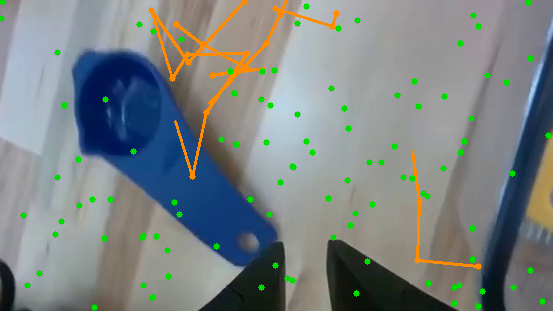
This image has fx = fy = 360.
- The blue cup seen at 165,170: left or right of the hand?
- Left
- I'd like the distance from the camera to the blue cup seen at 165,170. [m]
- Approx. 0.171 m
